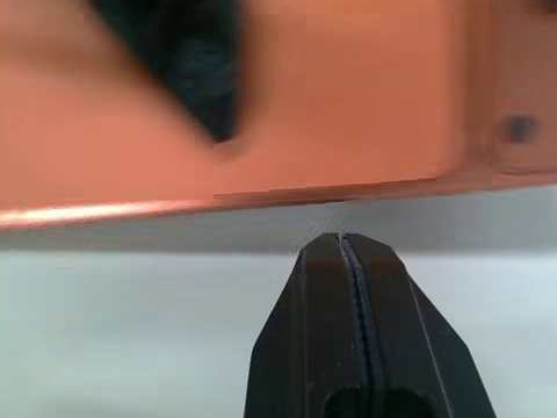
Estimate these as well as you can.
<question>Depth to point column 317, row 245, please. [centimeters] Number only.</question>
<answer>8.1</answer>
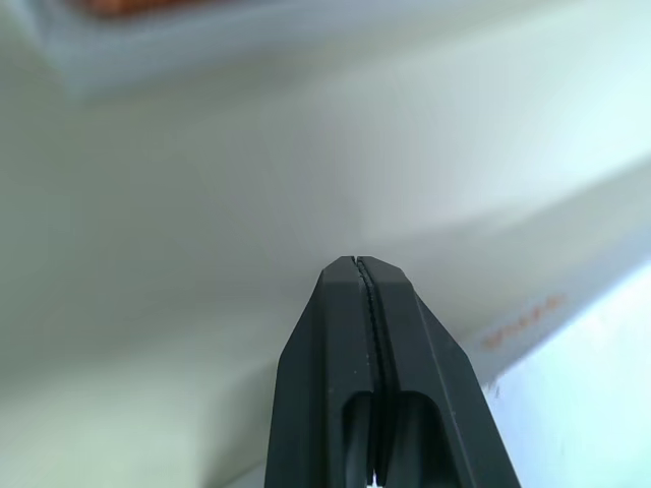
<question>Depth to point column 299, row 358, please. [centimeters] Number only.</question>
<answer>6.7</answer>
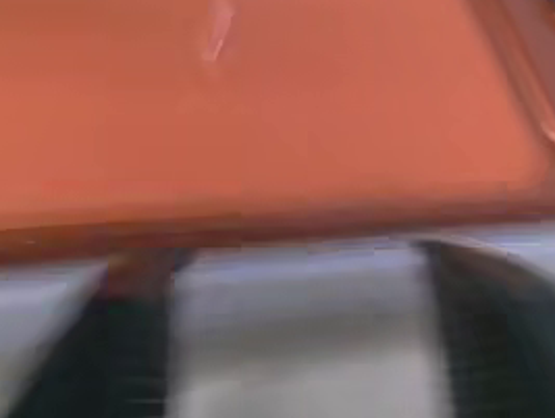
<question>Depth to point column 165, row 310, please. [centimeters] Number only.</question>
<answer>8.2</answer>
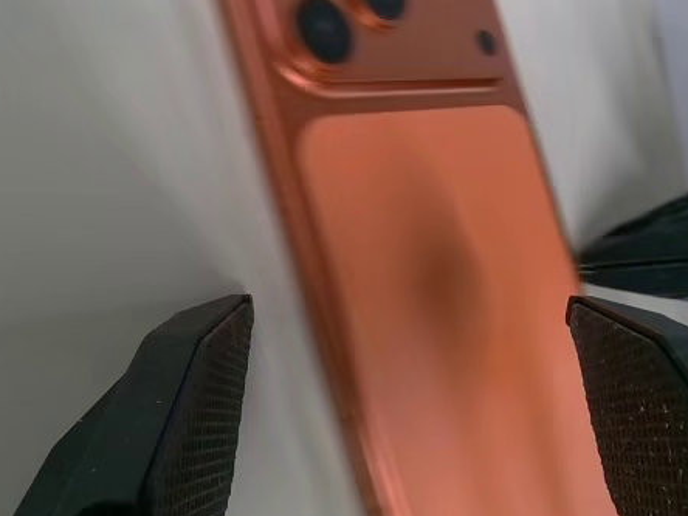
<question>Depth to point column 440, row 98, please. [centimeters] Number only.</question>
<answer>13.0</answer>
